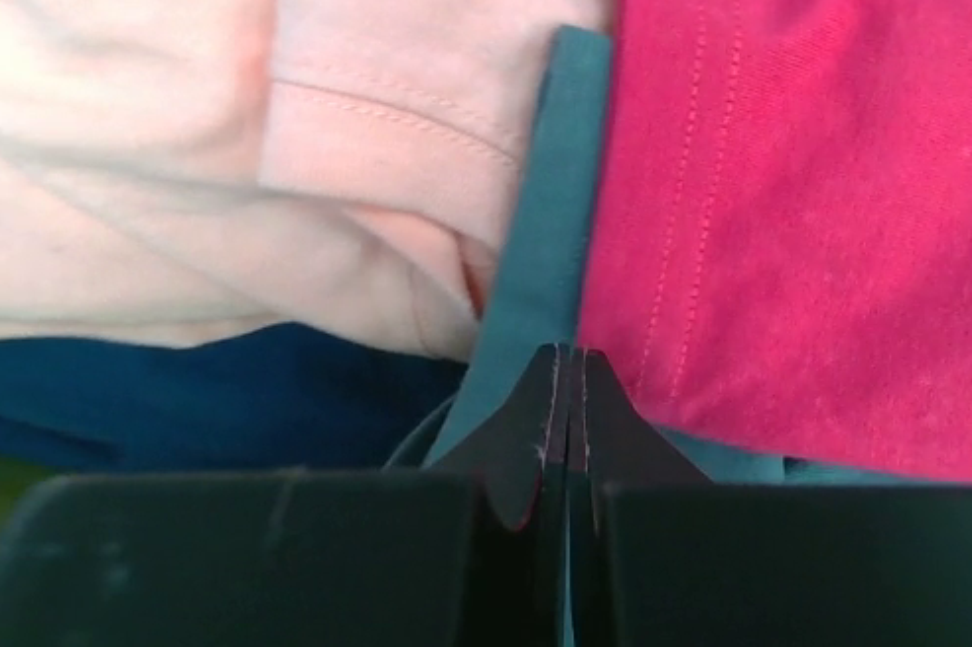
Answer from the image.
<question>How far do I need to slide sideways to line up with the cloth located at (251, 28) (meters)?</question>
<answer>0.057 meters left</answer>
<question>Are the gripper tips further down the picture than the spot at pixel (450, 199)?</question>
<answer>yes</answer>
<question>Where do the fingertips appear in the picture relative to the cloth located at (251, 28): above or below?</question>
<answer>below</answer>
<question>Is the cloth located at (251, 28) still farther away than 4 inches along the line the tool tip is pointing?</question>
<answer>no</answer>
